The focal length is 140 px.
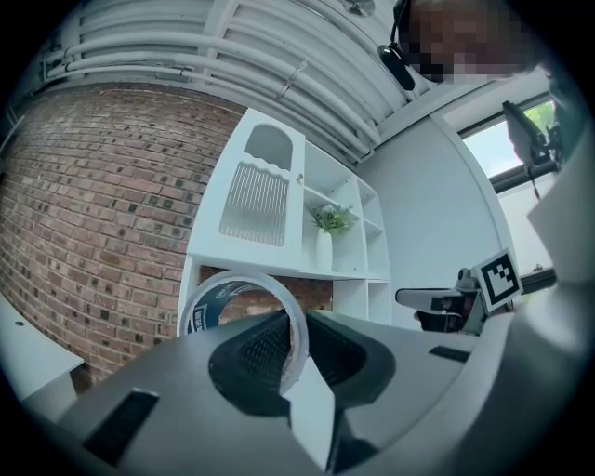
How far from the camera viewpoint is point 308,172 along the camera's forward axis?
0.844 metres

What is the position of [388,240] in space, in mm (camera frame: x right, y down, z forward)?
(849, 15, 1174)

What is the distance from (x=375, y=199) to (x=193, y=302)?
1.180m

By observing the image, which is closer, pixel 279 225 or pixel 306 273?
pixel 279 225

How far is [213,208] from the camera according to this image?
0.322 m

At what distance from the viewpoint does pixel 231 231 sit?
34.1 centimetres

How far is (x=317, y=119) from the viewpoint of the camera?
3.476 ft

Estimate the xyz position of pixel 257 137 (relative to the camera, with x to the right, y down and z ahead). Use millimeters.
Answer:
(-152, -400, 472)

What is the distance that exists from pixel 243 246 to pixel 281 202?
19.4 centimetres

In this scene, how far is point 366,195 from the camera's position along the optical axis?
39.48 inches

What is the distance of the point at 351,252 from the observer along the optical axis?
2.411 ft

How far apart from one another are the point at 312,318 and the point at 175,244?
2.209 feet

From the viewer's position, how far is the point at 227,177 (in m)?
0.362

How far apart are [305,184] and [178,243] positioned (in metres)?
0.825

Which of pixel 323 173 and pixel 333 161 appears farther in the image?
pixel 323 173

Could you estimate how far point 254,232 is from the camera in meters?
0.374

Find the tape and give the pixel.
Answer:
(209, 302)

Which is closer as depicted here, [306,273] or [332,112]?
[306,273]
